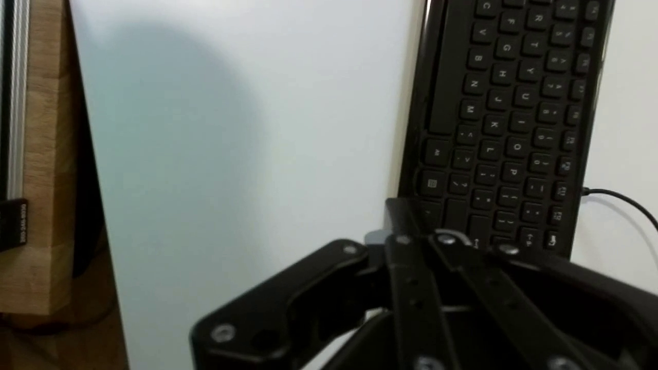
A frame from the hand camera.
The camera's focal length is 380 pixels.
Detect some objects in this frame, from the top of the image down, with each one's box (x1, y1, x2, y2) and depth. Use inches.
1. black keyboard: [399, 0, 613, 257]; 11.1 in
2. wooden board: [0, 0, 81, 315]; 12.1 in

